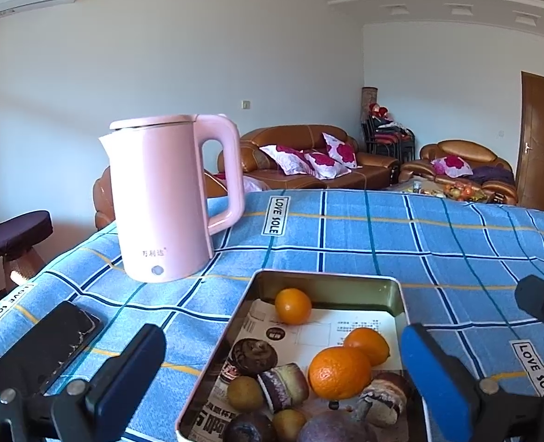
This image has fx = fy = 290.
closer: pixel x=176, y=171 or pixel x=261, y=112 - Pixel x=176, y=171.
camera-to-pixel x=65, y=279 distance - 305 mm.
pixel x=305, y=287 → pixel x=441, y=291 length - 178 mm.
pixel x=305, y=287 depth from viewpoint - 292 mm.
